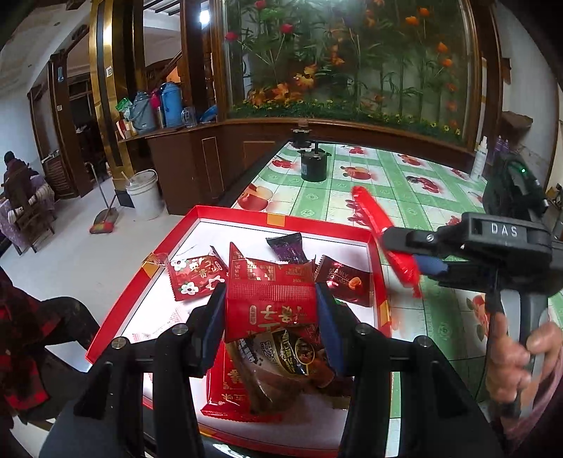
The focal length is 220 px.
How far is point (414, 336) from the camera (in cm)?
17.3
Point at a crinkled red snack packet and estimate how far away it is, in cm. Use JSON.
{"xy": [269, 299], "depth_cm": 9.8}
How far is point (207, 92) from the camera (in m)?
1.36
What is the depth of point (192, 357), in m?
0.07
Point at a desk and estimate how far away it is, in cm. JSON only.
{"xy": [394, 183], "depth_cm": 45.1}
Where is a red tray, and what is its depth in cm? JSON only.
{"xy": [378, 282], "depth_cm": 21.2}
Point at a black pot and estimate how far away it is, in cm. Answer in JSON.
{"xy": [314, 167], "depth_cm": 43.7}
